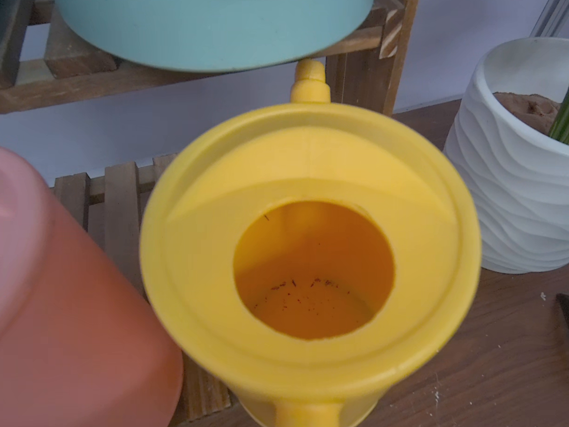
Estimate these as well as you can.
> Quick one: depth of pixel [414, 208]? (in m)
0.097 m
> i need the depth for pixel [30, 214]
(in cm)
9.6 cm
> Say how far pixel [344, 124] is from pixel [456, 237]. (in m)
0.049 m
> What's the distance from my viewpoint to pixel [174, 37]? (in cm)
12.5 cm
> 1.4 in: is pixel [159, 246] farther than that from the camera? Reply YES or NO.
YES
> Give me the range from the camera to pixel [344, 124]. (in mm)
106 mm
